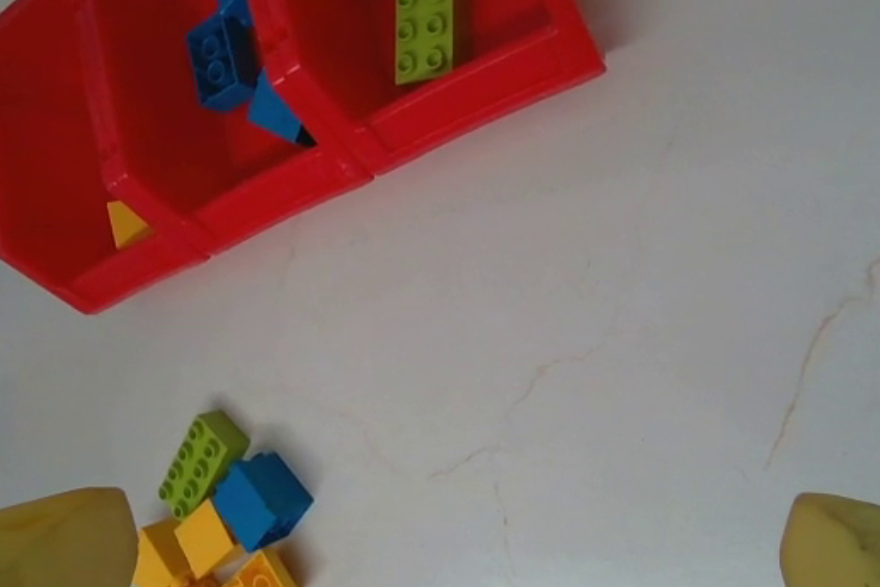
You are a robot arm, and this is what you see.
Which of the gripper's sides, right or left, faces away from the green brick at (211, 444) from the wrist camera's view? right
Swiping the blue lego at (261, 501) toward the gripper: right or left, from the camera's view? right
